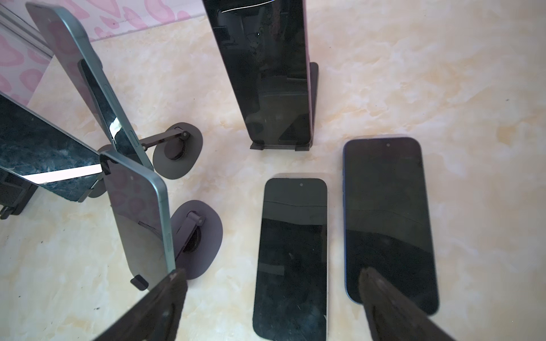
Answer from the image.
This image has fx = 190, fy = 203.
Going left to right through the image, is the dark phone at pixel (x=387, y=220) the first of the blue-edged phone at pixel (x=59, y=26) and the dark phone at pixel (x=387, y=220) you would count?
no
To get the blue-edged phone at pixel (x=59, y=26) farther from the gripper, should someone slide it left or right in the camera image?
left
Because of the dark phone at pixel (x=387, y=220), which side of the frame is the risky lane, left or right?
right
